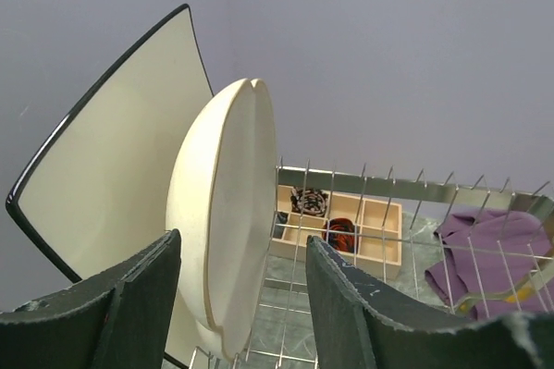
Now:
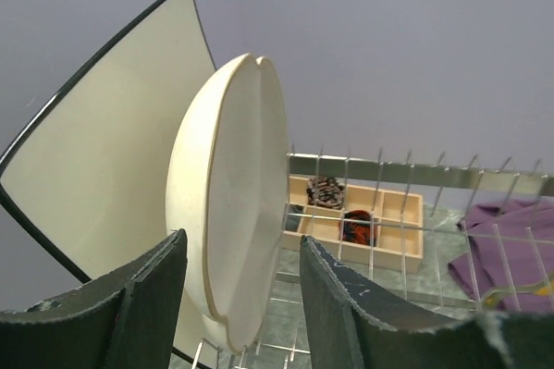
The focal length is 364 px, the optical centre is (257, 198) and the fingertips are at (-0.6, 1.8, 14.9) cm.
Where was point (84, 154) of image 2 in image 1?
[91, 171]
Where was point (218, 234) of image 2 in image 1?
[213, 249]
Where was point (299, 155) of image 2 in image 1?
[287, 168]
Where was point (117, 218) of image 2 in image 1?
[116, 230]
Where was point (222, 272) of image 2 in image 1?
[219, 284]
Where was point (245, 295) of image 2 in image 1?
[236, 305]
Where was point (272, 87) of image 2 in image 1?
[265, 107]
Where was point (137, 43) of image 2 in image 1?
[139, 64]
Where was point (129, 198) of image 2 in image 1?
[128, 211]
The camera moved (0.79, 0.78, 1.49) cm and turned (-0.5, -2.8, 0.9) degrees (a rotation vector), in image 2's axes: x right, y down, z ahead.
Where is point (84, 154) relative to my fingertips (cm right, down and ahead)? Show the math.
Same point in image 1: (91, 171)
Lens distortion: small
Corrected for the turn = (91, 171) rotated by (0.5, 2.8, -0.9) degrees = (112, 171)
Parallax in x = 112 - 84 = 28 px
Pixels from centre = 112 - 257 = -145 px
Depth = (focal length · move right - pixels from centre · move ahead) / parallax = (364 · 0.79 - (-145) · 1.49) / 28 = (287.56 - (-216.05)) / 28 = 503.61 / 28 = 18.0 cm
Right of the camera = (x - centre x) · depth / focal length = (84 - 257) · 18.0 / 364 = -8.6 cm
Down from the camera = (y - centre y) · depth / focal length = (154 - 198) · 18.0 / 364 = -2.2 cm
From the fingertips = (right, down, depth) - fingertips = (-8.6, -2.2, 18.0) - (-0.6, 1.8, 14.9) = (-8.0, -4.0, 3.1) cm
Between the fingers? no
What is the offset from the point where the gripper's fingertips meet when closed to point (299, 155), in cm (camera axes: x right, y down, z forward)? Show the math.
Same point in image 1: (287, 168)
Lens distortion: small
Corrected for the turn = (287, 168) rotated by (0.5, 2.8, -0.9) degrees = (305, 164)
Parallax in y = 164 - 155 = 9 px, too small to triangulate
Depth by eye ≈ 39.5 cm
Right of the camera = (x - centre x) · depth / focal length = (299 - 257) · 39.5 / 364 = 4.6 cm
Down from the camera = (y - centre y) · depth / focal length = (155 - 198) · 39.5 / 364 = -4.7 cm
From the fingertips = (right, down, depth) - fingertips = (4.6, -4.7, 39.5) - (-0.6, 1.8, 14.9) = (5.2, -6.5, 24.6) cm
Between the fingers? no
